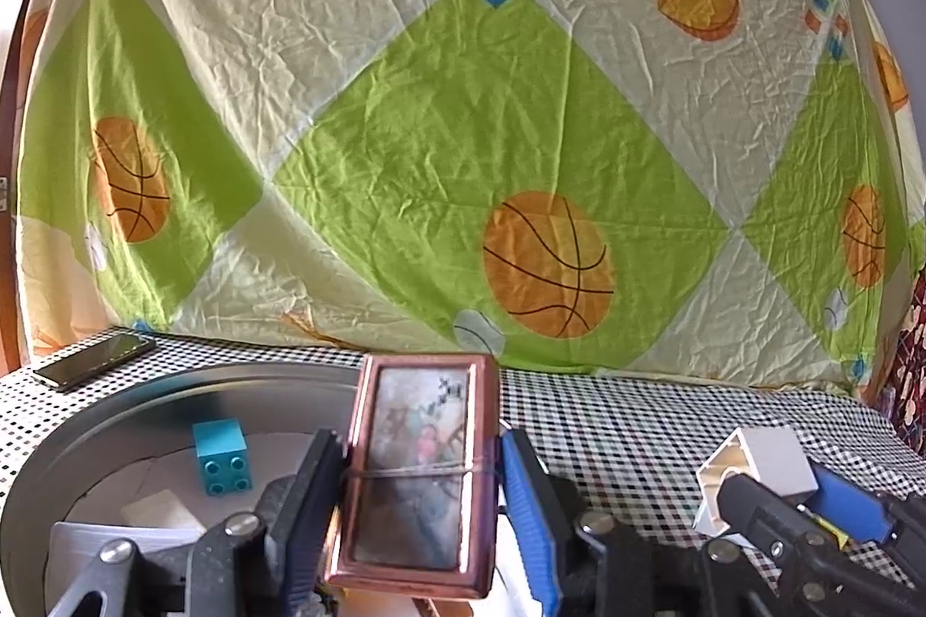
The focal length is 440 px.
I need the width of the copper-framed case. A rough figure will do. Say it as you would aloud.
Four centimetres

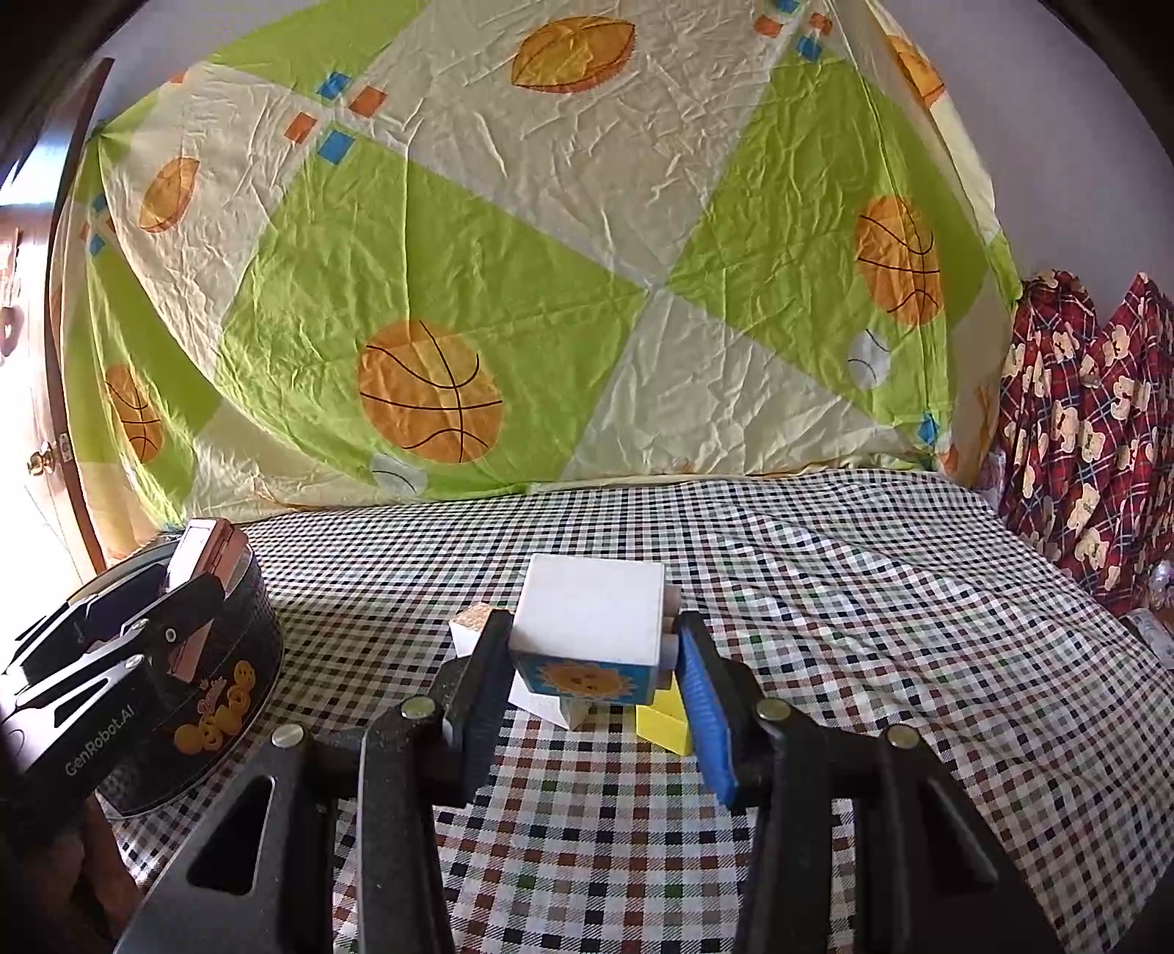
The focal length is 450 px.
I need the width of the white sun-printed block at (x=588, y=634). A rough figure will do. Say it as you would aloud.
Four centimetres

